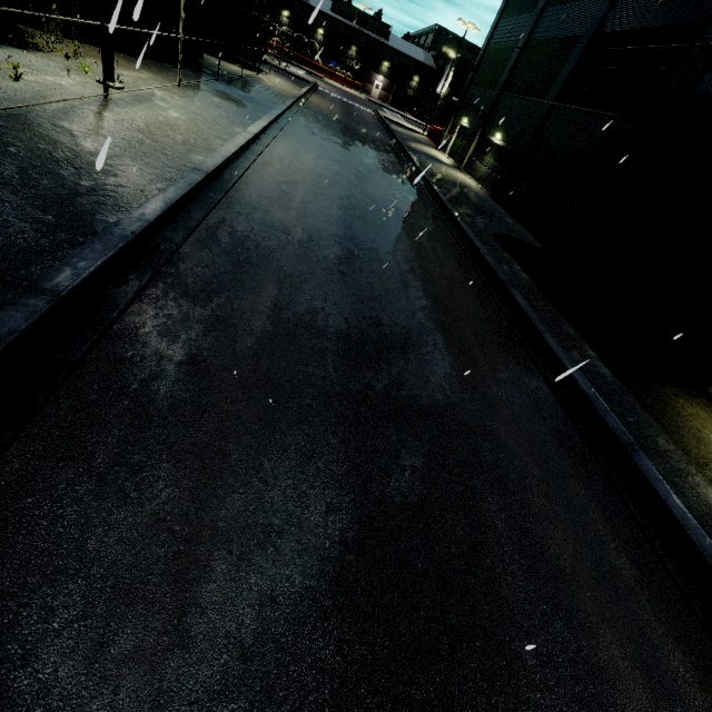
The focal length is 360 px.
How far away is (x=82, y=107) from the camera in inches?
318

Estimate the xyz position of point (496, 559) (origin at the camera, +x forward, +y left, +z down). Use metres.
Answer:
(3.41, -1.35, 1.94)

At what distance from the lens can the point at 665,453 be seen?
252 inches

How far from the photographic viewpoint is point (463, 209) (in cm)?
1689

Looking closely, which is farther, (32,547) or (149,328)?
(149,328)

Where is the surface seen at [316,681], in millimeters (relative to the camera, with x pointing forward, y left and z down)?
(2275, 252, 2080)

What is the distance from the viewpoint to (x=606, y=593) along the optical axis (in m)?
3.57

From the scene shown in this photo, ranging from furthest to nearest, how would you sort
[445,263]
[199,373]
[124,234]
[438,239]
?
[438,239]
[445,263]
[124,234]
[199,373]

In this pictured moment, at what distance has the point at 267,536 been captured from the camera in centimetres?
281

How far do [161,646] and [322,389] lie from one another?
262cm

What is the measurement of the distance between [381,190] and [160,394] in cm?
1193

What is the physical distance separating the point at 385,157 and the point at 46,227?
58.8ft

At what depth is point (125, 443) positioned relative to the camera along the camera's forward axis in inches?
116

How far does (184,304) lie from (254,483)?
260 centimetres

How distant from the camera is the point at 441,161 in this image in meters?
27.4

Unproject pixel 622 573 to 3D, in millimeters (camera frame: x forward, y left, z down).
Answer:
(3832, -2868, 2341)

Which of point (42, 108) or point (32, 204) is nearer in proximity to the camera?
point (32, 204)

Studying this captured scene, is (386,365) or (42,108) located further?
(42,108)

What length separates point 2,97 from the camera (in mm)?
6883

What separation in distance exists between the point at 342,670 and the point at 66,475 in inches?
94.0

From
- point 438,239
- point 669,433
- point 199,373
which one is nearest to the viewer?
point 199,373

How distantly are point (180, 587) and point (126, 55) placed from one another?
19470mm

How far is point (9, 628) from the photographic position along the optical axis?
1.98 metres
